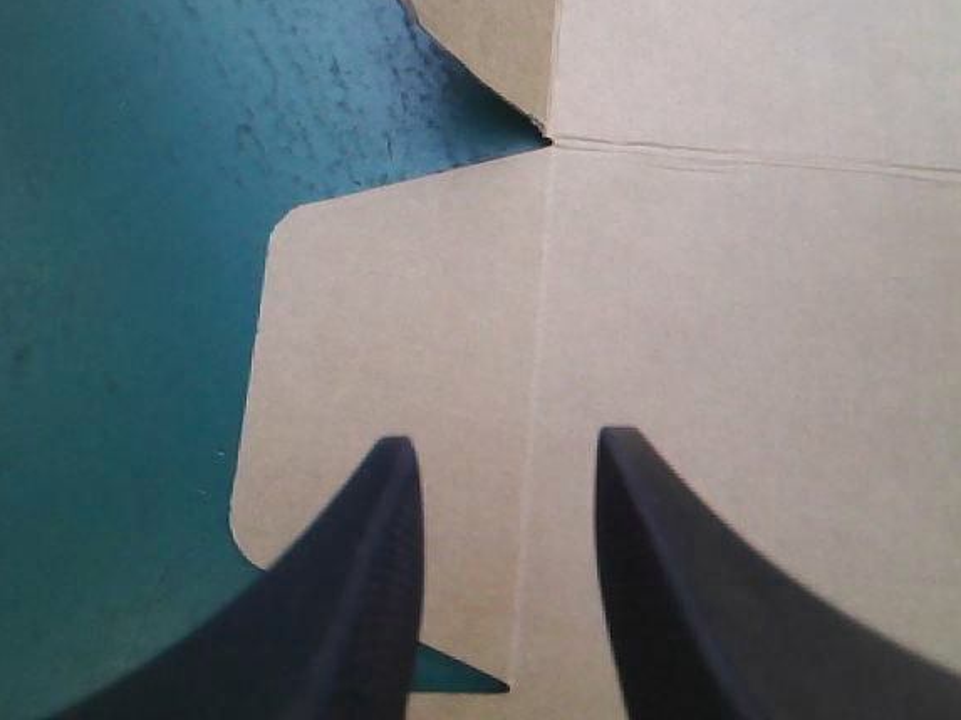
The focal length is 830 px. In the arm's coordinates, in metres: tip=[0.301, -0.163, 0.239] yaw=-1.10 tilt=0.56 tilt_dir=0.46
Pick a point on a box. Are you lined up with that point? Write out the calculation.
Box: pixel (775, 336)
Going straight down, the gripper lands at: (502, 461)
Error right in the picture ~ 0.096 m
Error up in the picture ~ 0.041 m
Picture right, in the arm's axes = (cos(yaw), sin(yaw)) = (cos(-1.10), sin(-1.10)) = (0.454, -0.891)
Picture up, in the arm's axes = (-sin(yaw), cos(yaw)) = (0.891, 0.454)
Move = error right * picture right + error up * picture up = 0.096 * (0.454, -0.891) + 0.041 * (0.891, 0.454) = (0.080, -0.067) m
Goal = tip + move = (0.301, -0.163) + (0.080, -0.067) = (0.381, -0.230) m
Length of the move = sqrt(0.080**2 + (-0.067)**2) = 0.104 m
Lined up (within 0.02 m)? 0.104 >= 0.02, so no
